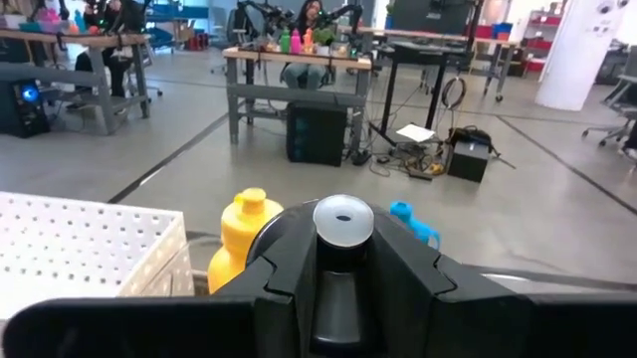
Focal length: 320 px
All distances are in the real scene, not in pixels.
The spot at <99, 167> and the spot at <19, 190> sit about 0.48 m from each other.
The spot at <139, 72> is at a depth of 3.37 m.
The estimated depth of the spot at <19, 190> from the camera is 2.10 m.
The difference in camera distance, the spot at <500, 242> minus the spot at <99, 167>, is -0.40 m.
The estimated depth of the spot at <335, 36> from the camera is 2.79 m.
